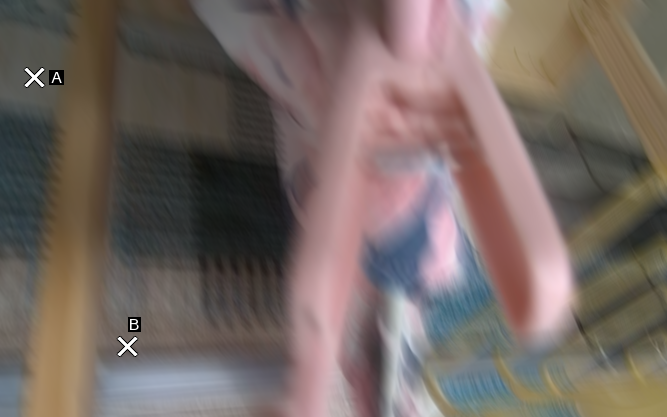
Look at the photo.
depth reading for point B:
43.3 centimetres
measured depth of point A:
55.2 centimetres
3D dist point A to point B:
28.4 centimetres
